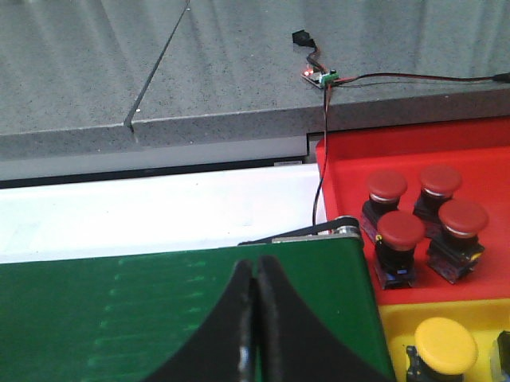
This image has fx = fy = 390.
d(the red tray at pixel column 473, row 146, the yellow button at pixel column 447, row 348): 33 centimeters.
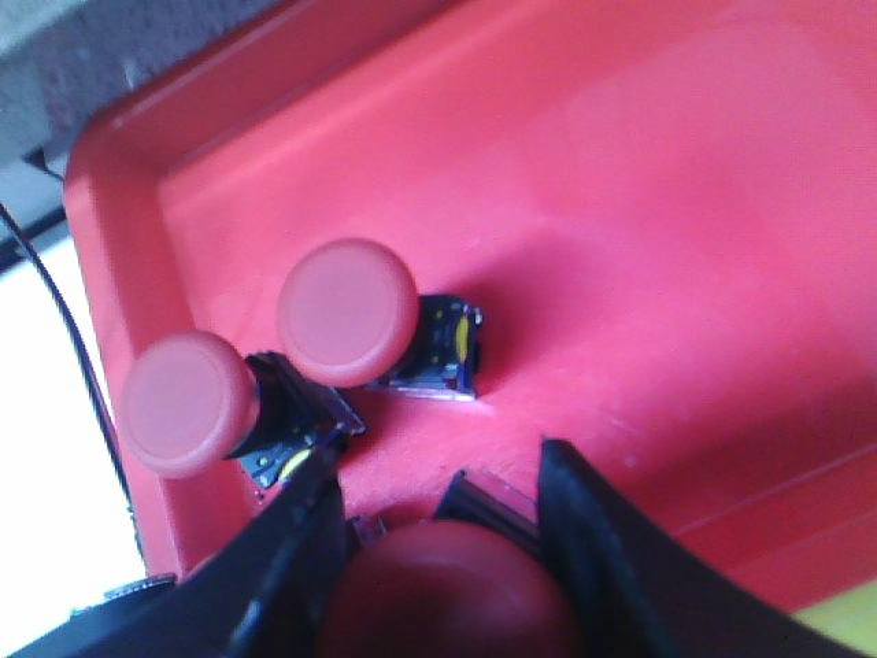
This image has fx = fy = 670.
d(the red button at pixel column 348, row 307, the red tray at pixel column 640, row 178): 12 centimeters.
